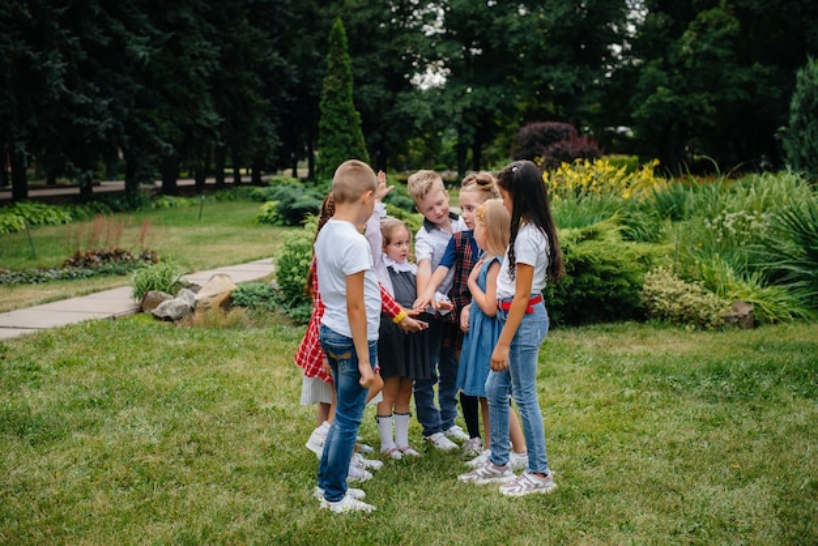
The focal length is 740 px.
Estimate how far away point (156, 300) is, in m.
7.63
